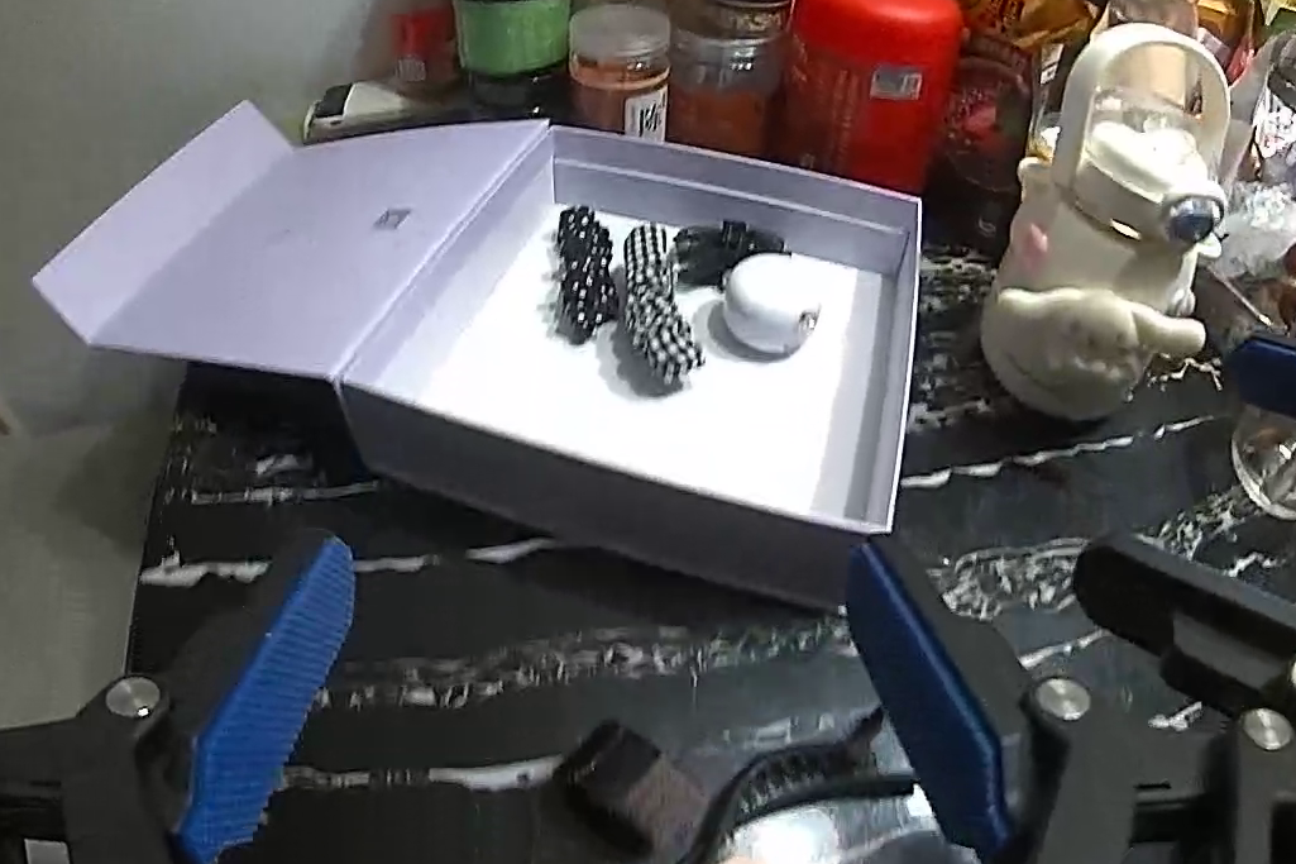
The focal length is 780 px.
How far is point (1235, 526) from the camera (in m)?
0.30
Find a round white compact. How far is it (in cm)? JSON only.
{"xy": [770, 292], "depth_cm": 37.4}
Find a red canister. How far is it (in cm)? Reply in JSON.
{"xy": [876, 29], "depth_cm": 37.8}
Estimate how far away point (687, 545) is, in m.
0.29
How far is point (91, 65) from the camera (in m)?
0.51
